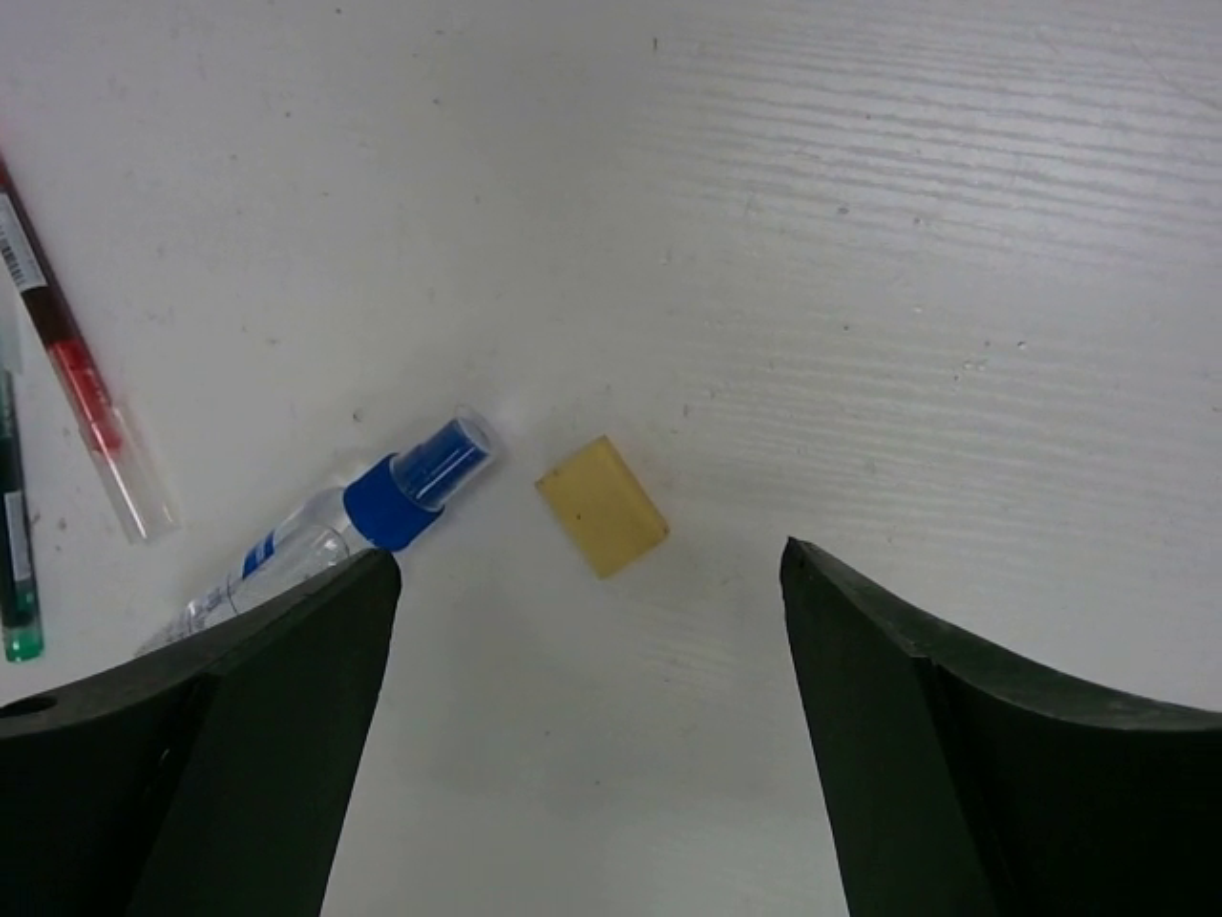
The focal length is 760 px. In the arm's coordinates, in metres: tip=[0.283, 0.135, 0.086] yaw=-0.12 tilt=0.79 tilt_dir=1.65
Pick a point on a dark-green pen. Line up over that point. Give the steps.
Dark-green pen: at (20, 593)
Where the gripper would land: (632, 518)
Offset right in the image ≈ -0.210 m
Offset up in the image ≈ -0.031 m
Image right, in the arm's axes = (cos(yaw), sin(yaw)) = (cos(-0.12), sin(-0.12)) = (0.993, -0.120)
Image up, in the arm's axes = (-sin(yaw), cos(yaw)) = (0.120, 0.993)
Move = offset right × image right + offset up × image up = -0.210 × (0.993, -0.120) + (-0.031) × (0.120, 0.993) = (-0.212, -0.006) m
New position = tip + move = (0.283, 0.135) + (-0.212, -0.006) = (0.071, 0.129) m
Distance to move = √((-0.212)² + (-0.006)²) = 0.212 m
Lined up before moving (within 0.02 m)? 0.212 ≥ 0.02, so no
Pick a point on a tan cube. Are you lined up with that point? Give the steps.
Tan cube: at (592, 491)
Where the gripper would land: (632, 518)
Offset right in the image ≈ -0.010 m
Offset up in the image ≈ 0.007 m
Image right, in the arm's axes = (cos(yaw), sin(yaw)) = (cos(-0.12), sin(-0.12)) = (0.993, -0.120)
Image up, in the arm's axes = (-sin(yaw), cos(yaw)) = (0.120, 0.993)
Move = offset right × image right + offset up × image up = -0.010 × (0.993, -0.120) + 0.007 × (0.120, 0.993) = (-0.009, 0.008) m
New position = tip + move = (0.283, 0.135) + (-0.009, 0.008) = (0.274, 0.143) m
Distance to move = √((-0.009)² + 0.008²) = 0.012 m
Lined up (within 0.02 m)? 0.012 < 0.02, so yes
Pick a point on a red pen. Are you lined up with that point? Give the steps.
Red pen: at (134, 488)
Where the gripper would land: (632, 518)
Offset right in the image ≈ -0.164 m
Offset up in the image ≈ 0.004 m
Image right, in the arm's axes = (cos(yaw), sin(yaw)) = (cos(-0.12), sin(-0.12)) = (0.993, -0.120)
Image up, in the arm's axes = (-sin(yaw), cos(yaw)) = (0.120, 0.993)
Move = offset right × image right + offset up × image up = -0.164 × (0.993, -0.120) + 0.004 × (0.120, 0.993) = (-0.162, 0.024) m
New position = tip + move = (0.283, 0.135) + (-0.162, 0.024) = (0.121, 0.159) m
Distance to move = √((-0.162)² + 0.024²) = 0.164 m
Lined up (within 0.02 m)? 0.164 ≥ 0.02, so no
